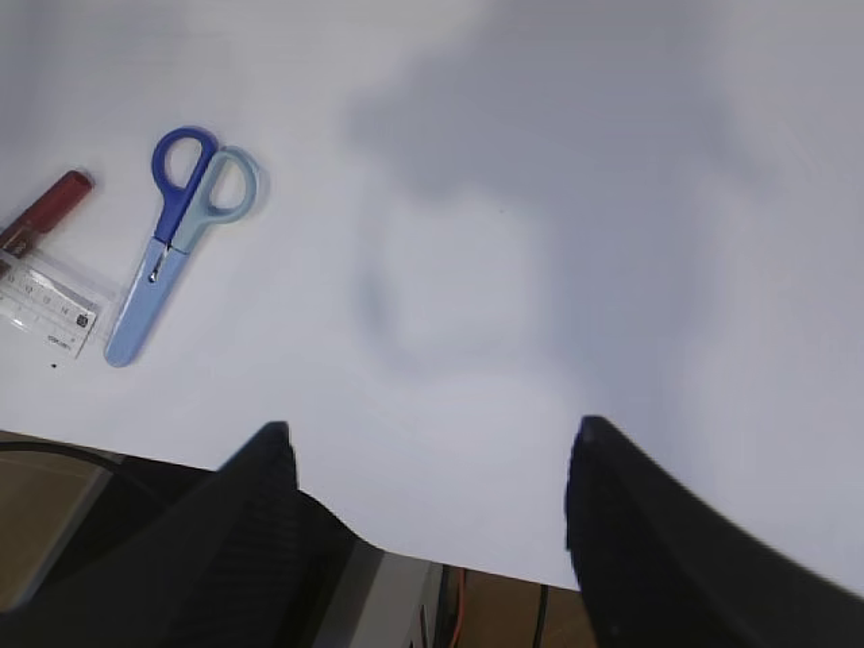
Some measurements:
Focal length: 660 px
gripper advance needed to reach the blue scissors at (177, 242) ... 7.9 in
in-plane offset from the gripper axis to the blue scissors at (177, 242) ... left by 4.5 in, then down by 1.3 in
